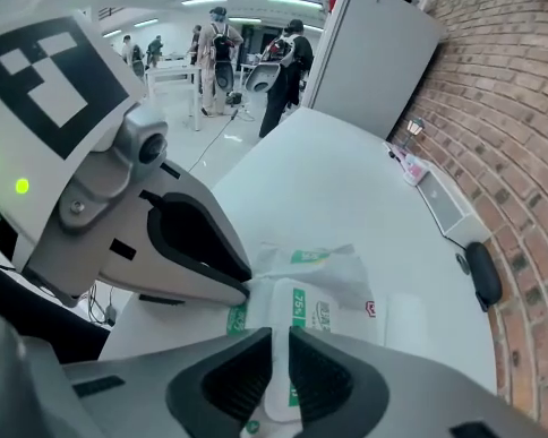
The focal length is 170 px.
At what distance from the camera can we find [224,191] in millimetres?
248

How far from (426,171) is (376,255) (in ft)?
1.305

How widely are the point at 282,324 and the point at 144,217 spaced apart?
0.383 feet

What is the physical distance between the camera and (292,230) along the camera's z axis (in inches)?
8.61

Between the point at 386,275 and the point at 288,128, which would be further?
the point at 288,128

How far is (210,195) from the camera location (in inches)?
5.52

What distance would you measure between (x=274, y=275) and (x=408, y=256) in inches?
9.43

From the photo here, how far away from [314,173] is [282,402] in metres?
0.341

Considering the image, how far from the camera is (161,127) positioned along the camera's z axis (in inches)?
2.97

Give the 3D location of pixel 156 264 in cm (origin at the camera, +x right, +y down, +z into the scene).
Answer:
(-6.4, 2.3, 8.1)

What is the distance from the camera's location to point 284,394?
0.084m

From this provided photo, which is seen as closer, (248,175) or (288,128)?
(248,175)

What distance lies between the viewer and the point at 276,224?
22.1cm

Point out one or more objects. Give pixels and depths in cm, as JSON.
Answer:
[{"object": "pack", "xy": [318, 278], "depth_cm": 13.3}]

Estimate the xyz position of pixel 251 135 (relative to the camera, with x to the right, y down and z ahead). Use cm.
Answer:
(-29.7, -113.4, 224.7)

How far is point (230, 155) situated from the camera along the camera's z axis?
6.029ft

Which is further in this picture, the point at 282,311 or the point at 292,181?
the point at 292,181

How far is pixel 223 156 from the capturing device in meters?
1.803
